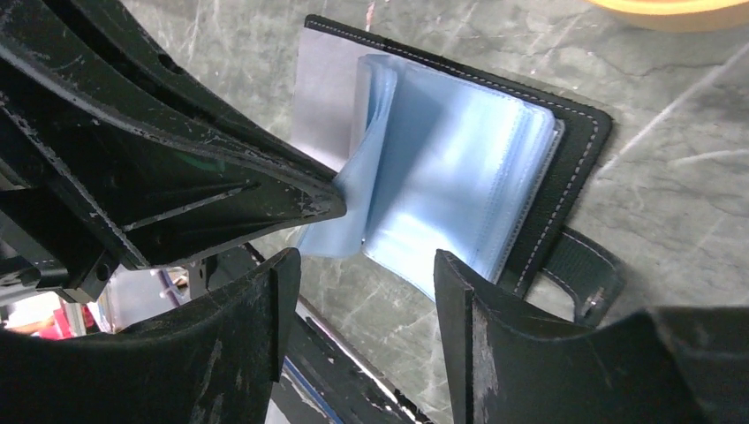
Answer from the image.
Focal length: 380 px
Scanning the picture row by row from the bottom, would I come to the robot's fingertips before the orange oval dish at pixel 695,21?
Yes.
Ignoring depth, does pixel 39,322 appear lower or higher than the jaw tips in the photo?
Pixel 39,322 is lower in the photo.
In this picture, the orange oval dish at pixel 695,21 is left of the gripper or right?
Right, judging by the image.
